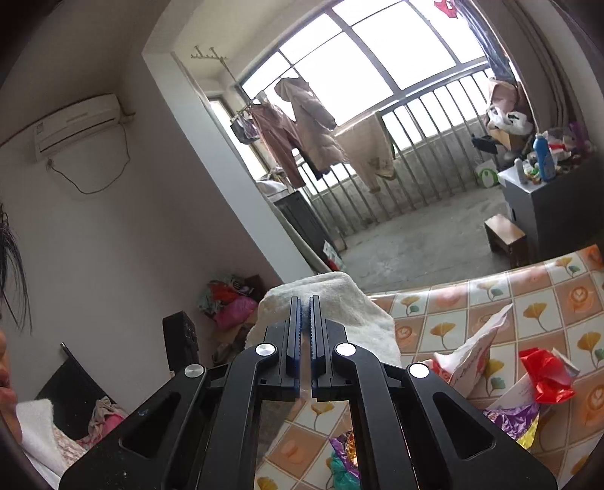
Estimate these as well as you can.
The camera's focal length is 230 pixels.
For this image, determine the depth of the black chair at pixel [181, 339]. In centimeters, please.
Around 21.2cm.

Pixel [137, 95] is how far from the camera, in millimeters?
1092mm or so.

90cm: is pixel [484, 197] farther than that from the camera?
yes

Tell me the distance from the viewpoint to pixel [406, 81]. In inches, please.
Its depth is about 66.3in.

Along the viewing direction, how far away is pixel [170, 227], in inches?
It's 58.2in away.

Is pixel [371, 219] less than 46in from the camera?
no

